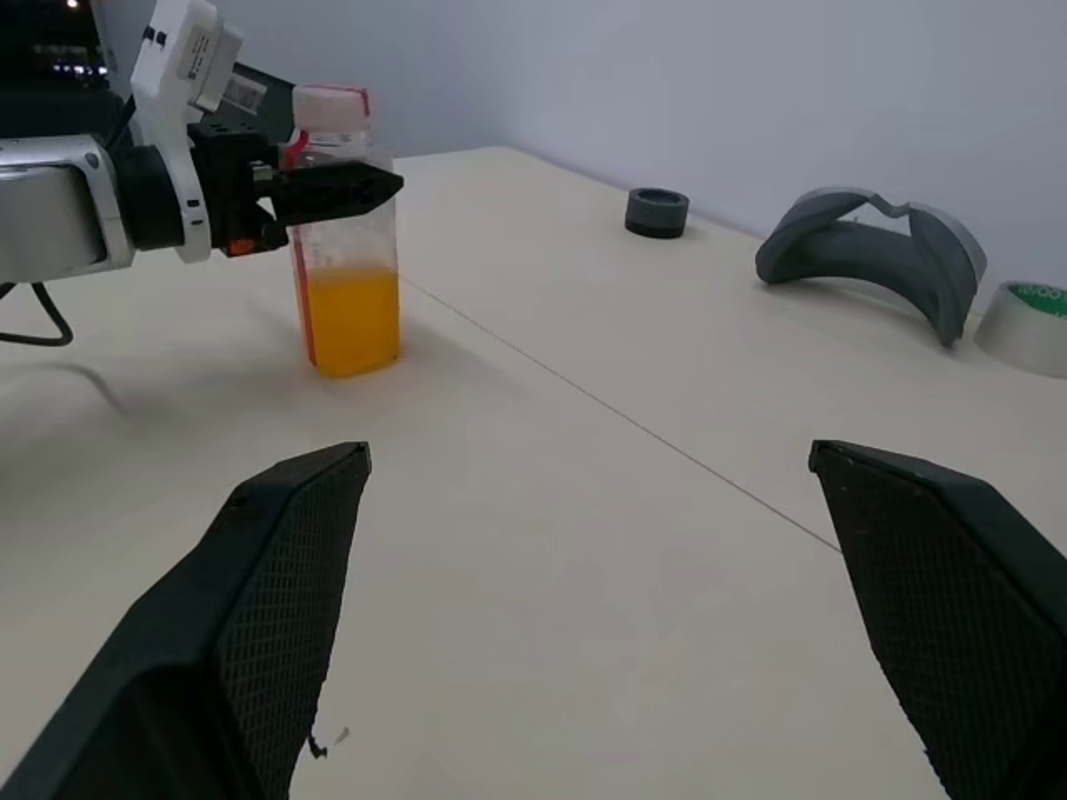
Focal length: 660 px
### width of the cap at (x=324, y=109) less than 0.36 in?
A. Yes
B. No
B

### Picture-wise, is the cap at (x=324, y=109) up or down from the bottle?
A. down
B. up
B

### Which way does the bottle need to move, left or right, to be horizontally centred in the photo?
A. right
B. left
A

